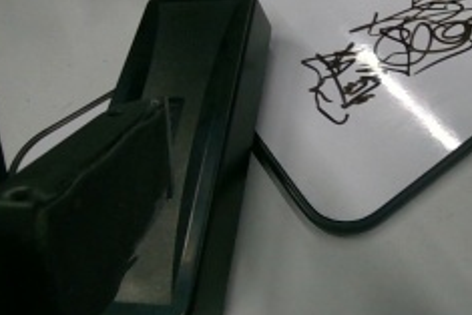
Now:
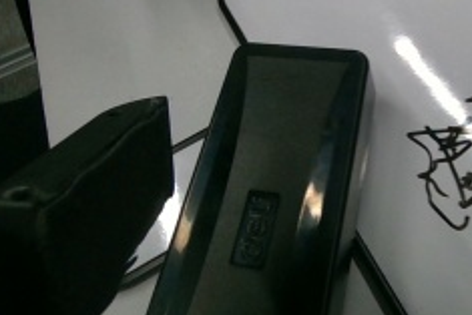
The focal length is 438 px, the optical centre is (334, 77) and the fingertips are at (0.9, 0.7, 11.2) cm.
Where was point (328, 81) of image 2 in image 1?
[223, 13]
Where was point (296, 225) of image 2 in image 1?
[195, 118]
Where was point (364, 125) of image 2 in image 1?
[255, 45]
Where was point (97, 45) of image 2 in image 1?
[36, 28]
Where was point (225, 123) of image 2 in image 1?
[140, 54]
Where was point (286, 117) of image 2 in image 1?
[189, 43]
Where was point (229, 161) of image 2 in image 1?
[144, 80]
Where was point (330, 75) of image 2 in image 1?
[225, 9]
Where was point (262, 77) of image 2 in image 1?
[170, 17]
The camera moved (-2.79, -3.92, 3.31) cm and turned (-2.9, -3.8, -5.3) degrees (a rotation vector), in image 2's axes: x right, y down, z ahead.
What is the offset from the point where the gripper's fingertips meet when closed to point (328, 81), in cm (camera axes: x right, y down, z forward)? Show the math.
Match in image 1: (223, 13)
Lens distortion: small
With the camera's turn undone = (223, 13) rotated by (2.9, 3.8, 5.3) degrees = (260, -17)
Disparity in y = -17 - 81 = -98 px
Pixels from centre = -17 - 77 = -94 px
Depth = (focal length * move down - pixels from centre * move ahead) / disparity = (438 * (-3.92) - (-94) * 3.31) / (-98) = (-1716.96 - (-311.14)) / (-98) = -1405.82 / (-98) = 14.3 cm
Right of the camera = (x - centre x) * depth / focal length = (328 - 334) * 14.3 / 438 = -0.2 cm
Down from the camera = (y - centre y) * depth / focal length = (81 - 77) * 14.3 / 438 = 0.1 cm
From the fingertips = (right, down, depth) - fingertips = (-0.2, 0.1, 14.3) - (0.9, 0.7, 11.2) = (-1.1, -0.6, 3.1) cm
Between the fingers? no
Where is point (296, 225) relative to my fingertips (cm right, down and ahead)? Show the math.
Match in image 1: (195, 118)
Lens distortion: small
With the camera's turn undone = (195, 118) rotated by (2.9, 3.8, 5.3) degrees = (225, 84)
Disparity in y = 84 - 225 = -141 px
Pixels from centre = 84 - 77 = 7 px
Depth = (focal length * move down - pixels from centre * move ahead) / disparity = (438 * (-3.92) - 7 * 3.31) / (-141) = (-1716.96 - 23.17) / (-141) = -1740.13 / (-141) = 12.3 cm
Right of the camera = (x - centre x) * depth / focal length = (296 - 334) * 12.3 / 438 = -1.1 cm
Down from the camera = (y - centre y) * depth / focal length = (225 - 77) * 12.3 / 438 = 4.2 cm
From the fingertips = (right, down, depth) - fingertips = (-1.1, 4.2, 12.3) - (0.9, 0.7, 11.2) = (-2.0, 3.5, 1.1) cm
Between the fingers? no
